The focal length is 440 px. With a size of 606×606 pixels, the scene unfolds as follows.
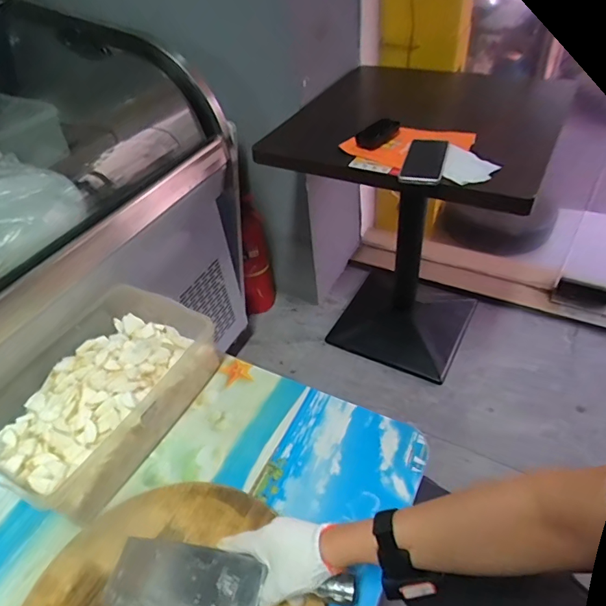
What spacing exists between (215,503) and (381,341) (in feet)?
3.12

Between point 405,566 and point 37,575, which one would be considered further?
point 37,575

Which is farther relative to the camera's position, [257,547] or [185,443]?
[185,443]

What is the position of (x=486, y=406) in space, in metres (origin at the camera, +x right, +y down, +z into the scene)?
(0.531, 0.300, 1.289)

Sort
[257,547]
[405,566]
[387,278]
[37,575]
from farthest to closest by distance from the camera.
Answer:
[387,278]
[37,575]
[257,547]
[405,566]

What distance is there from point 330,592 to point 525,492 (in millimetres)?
256

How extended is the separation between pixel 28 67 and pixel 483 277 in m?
1.55

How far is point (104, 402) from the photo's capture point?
27.51 inches

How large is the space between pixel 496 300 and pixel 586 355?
0.31m

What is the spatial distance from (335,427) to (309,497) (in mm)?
122

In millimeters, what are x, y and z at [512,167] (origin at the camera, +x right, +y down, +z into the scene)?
(388, -252, 825)

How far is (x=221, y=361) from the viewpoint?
850 mm

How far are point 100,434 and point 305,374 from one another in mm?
834

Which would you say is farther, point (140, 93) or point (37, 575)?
point (140, 93)

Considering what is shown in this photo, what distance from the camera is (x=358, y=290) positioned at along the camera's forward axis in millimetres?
1697

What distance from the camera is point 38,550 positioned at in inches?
24.77

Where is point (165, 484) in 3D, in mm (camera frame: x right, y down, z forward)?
(-215, 283, 693)

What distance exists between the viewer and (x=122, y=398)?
0.69 metres

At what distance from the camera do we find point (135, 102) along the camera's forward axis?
1.07 meters

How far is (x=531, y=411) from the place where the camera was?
1271 millimetres

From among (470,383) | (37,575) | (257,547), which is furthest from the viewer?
(470,383)

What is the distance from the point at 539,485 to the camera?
417 millimetres

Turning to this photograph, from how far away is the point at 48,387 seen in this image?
0.76 meters
